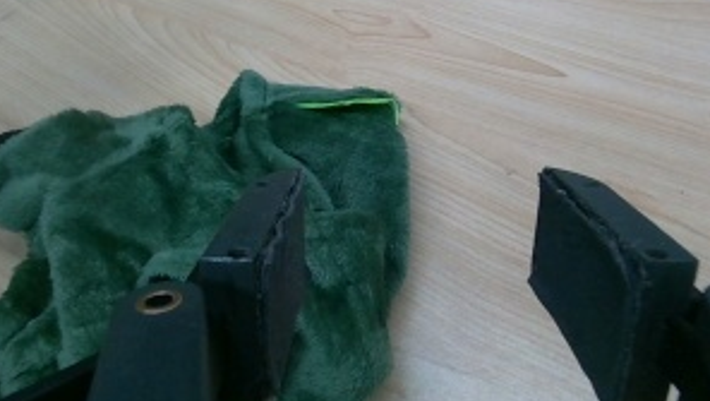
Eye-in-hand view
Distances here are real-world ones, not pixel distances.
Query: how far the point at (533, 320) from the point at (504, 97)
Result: Somewhere around 10.6 centimetres.
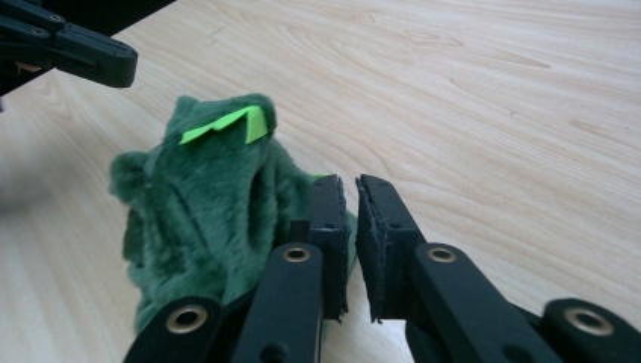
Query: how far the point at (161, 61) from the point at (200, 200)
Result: Somewhere around 31.3 centimetres.
